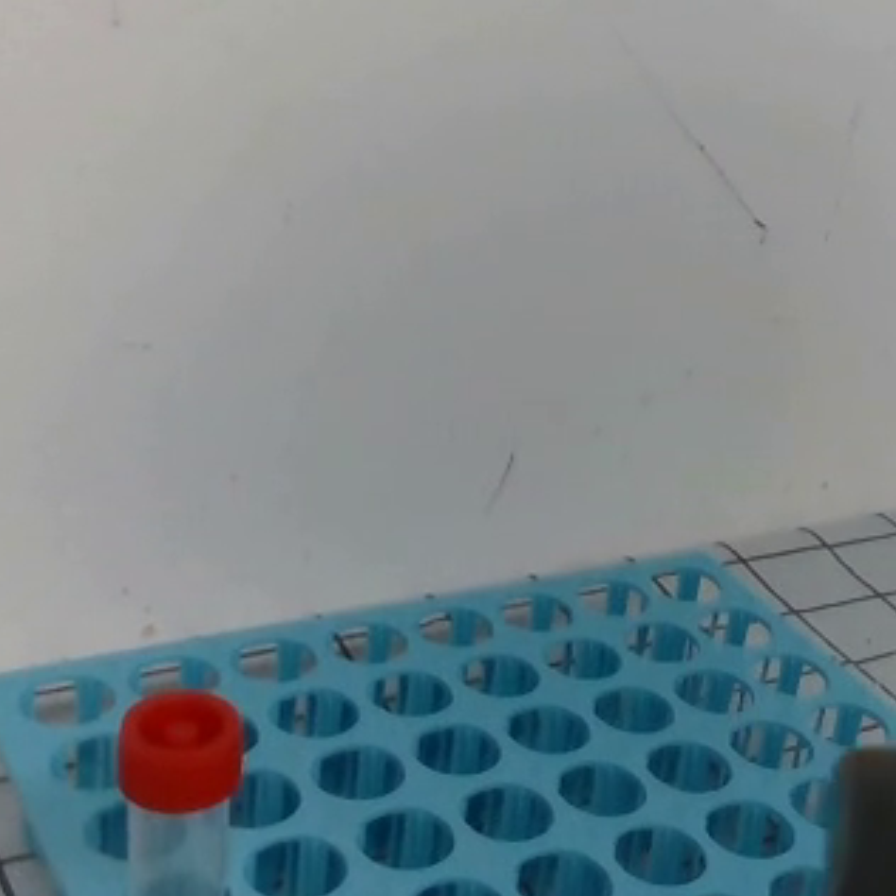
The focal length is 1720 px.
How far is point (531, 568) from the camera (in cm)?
72.2
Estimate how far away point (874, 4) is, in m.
0.690
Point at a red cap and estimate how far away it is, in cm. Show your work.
Pixel: (177, 735)
Edge pixels: (120, 751), (242, 751)
Size in pixels = 242 - 120 = 122 px
Real size ≈ 3.0 cm
Depth = focal length × real size / size in pixels = 1720 × 3.0 / 122 = 42.3 cm
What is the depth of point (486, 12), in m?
0.598
